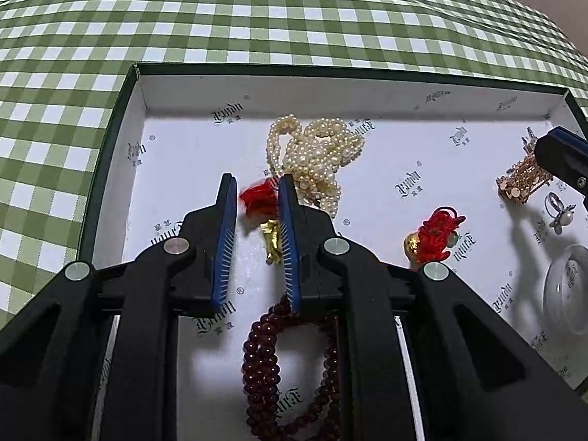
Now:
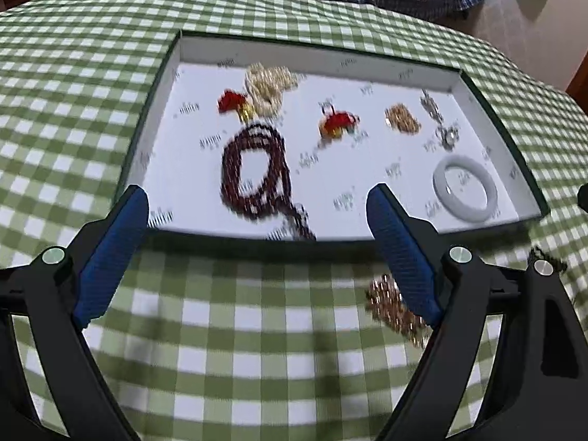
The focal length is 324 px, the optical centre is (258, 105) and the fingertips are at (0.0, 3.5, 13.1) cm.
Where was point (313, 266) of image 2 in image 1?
out of view
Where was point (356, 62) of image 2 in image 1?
[443, 94]
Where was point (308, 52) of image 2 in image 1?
[370, 84]
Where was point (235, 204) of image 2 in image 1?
[271, 437]
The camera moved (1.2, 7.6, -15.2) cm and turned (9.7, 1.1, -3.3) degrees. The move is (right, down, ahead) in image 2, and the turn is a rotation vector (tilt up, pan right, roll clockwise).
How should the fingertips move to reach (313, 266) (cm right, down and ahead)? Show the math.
In image 1: out of view, so can't triangulate
Depth ≈ 17.9 cm
Right of the camera ≈ 3.4 cm
Down from the camera ≈ 9.9 cm
From the fingertips = (right, down, depth) − fingertips = (3.4, 9.9, 17.9) − (0.0, 3.5, 13.1) = (3.4, 6.4, 4.8) cm
Between the fingers? no
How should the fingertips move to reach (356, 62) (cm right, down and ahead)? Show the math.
In image 1: (443, 94)
Lens distortion: significant, but it mostly cancels in the depth
Without the rotation = (443, 94) rotated by (-9.7, -1.1, 3.3) degrees = (436, 159)
Parallax in y = 159 − 62 = 97 px
Pixels from centre = 159 − 105 = 54 px
Depth = (focal length × move down − pixels from centre × move ahead) / parallax = (324 × 7.6 − 54 × (-15.2)) / 97 = (2462.4 − (-820.8)) / 97 = 3283.2 / 97 = 33.8 cm
Right of the camera ≈ 10.6 cm
Down from the camera ≈ -4.7 cm
From the fingertips = (right, down, depth) − fingertips = (10.6, -4.7, 33.8) − (0.0, 3.5, 13.1) = (10.6, -8.2, 20.7) cm
Between the fingers? no
